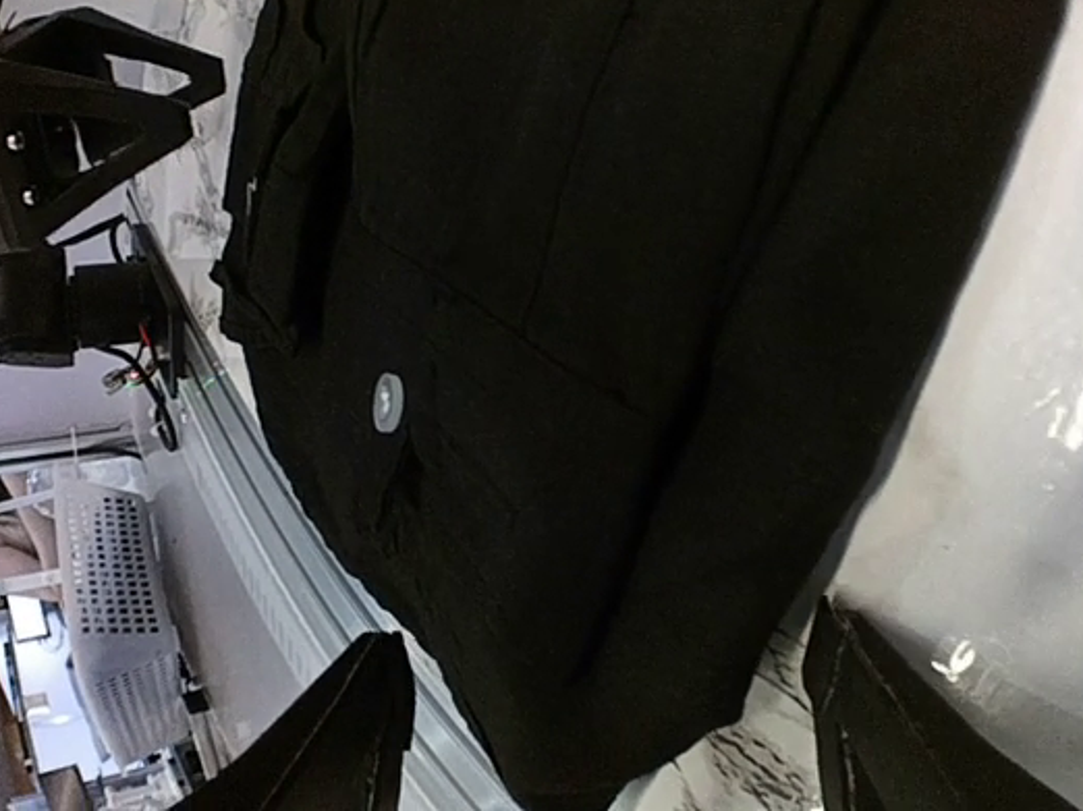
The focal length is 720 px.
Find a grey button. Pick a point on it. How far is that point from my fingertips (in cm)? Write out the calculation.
Where the fingertips would meet: pixel (607, 670), depth ≈ 9.4 cm
Grey button: pixel (389, 401), depth ≈ 16.3 cm
Forward = object depth - fingertip depth = 16.3 - 9.4 = 6.9 cm
Right of the fingertips ≈ -5.1 cm
Down from the fingertips ≈ -3.0 cm
Distance = sqrt(forward^2 + right^2 + down^2) = sqrt(6.9^2 + (-5.1)^2 + (-3.0)^2) = 9.1 cm
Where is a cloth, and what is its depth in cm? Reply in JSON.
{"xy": [631, 115], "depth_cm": 10.6}
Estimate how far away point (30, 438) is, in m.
0.591
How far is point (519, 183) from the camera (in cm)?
12.7
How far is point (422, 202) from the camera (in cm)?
15.1
